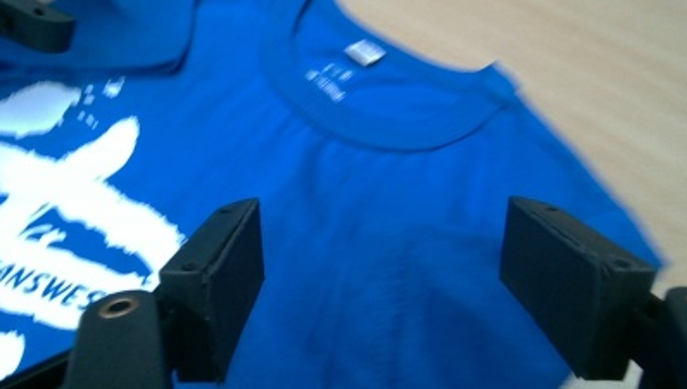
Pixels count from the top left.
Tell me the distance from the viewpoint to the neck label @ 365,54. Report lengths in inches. Approximately 7.7 inches.
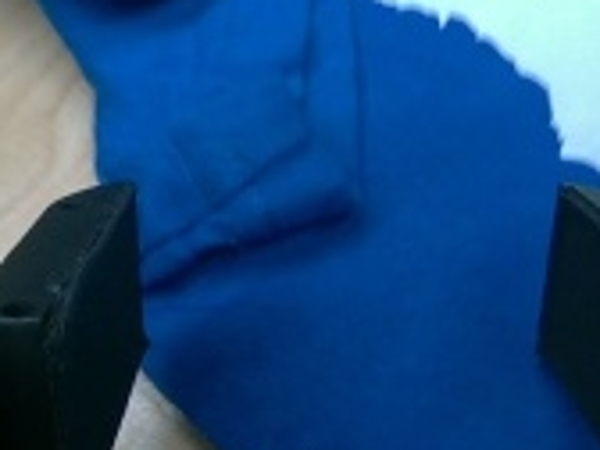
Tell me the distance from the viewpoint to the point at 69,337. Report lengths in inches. Approximately 2.9 inches.
